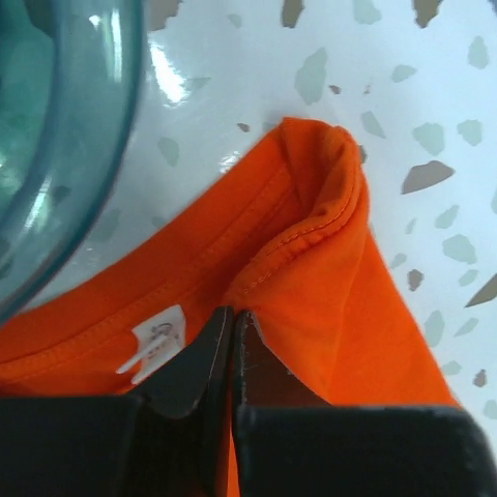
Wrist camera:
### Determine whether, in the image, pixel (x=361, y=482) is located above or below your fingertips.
below

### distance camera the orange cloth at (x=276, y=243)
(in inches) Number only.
6

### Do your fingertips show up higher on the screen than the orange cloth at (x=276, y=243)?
no

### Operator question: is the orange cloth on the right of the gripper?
yes

